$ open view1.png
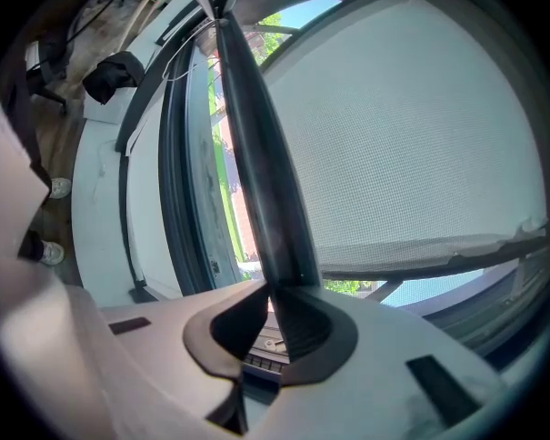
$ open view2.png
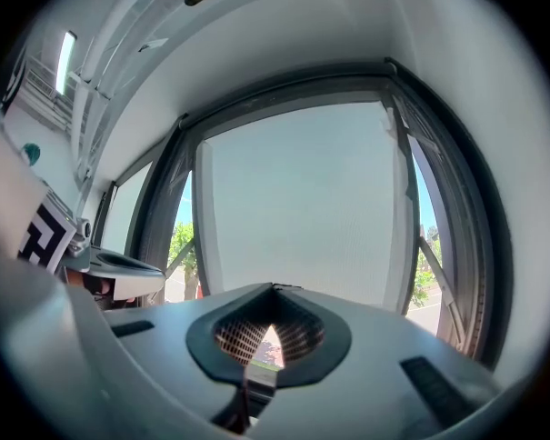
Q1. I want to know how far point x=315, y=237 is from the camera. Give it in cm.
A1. 42.2cm

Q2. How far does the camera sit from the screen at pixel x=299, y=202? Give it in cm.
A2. 43.1cm

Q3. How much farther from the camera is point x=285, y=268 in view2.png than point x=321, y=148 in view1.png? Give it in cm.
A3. 11.5cm

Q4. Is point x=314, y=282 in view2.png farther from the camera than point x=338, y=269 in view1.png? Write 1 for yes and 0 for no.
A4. 1

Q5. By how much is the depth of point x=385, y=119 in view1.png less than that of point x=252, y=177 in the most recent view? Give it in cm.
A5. 26.1cm

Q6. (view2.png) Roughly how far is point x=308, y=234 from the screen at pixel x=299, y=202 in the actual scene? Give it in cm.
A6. 10.5cm

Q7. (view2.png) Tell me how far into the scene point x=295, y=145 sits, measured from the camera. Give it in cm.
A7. 42.4cm

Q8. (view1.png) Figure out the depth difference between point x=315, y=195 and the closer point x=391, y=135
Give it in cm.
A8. 16.5cm

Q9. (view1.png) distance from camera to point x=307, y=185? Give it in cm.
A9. 39.6cm

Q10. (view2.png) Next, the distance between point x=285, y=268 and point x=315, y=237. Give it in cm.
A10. 14.6cm

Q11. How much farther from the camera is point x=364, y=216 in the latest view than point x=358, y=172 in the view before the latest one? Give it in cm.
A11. 7.6cm

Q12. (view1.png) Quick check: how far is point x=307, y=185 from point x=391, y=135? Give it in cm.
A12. 25.4cm

